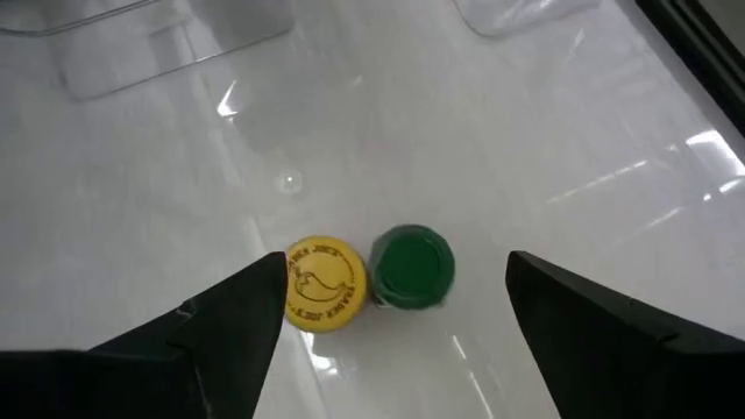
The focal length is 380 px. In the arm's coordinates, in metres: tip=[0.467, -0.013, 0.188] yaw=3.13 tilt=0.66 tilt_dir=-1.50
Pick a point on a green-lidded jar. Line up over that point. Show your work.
Green-lidded jar: pixel (412, 268)
Spot straight below the gripper: (401, 295)
Error right in the picture ≈ 0.007 m
Error up in the picture ≈ 0.014 m
Picture right, in the arm's axes = (cos(yaw), sin(yaw)) = (cos(3.13), sin(3.13)) = (-1.000, 0.012)
Picture up, in the arm's axes = (-sin(yaw), cos(yaw)) = (-0.012, -1.000)
Move = error right · picture right + error up · picture up = 0.007 · (-1.000, 0.012) + 0.014 · (-0.012, -1.000) = (-0.007, -0.014) m
Goal = tip + move = (0.467, -0.013) + (-0.007, -0.014) = (0.460, -0.027) m
Distance to move = √((-0.007)² + (-0.014)²) = 0.016 m
Already lined up (within 0.02 m)? 0.016 < 0.02, so yes
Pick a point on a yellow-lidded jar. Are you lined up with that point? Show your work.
Yellow-lidded jar: pixel (324, 283)
Spot straight below the gripper: (401, 295)
Error right in the picture ≈ -0.039 m
Error up in the picture ≈ 0.007 m
Picture right, in the arm's axes = (cos(yaw), sin(yaw)) = (cos(3.13), sin(3.13)) = (-1.000, 0.012)
Picture up, in the arm's axes = (-sin(yaw), cos(yaw)) = (-0.012, -1.000)
Move = error right · picture right + error up · picture up = -0.039 · (-1.000, 0.012) + 0.007 · (-0.012, -1.000) = (0.039, -0.007) m
Goal = tip + move = (0.467, -0.013) + (0.039, -0.007) = (0.506, -0.020) m
Distance to move = √(0.039² + (-0.007)²) = 0.040 m
Lined up (within 0.02 m)? 0.040 ≥ 0.02, so no
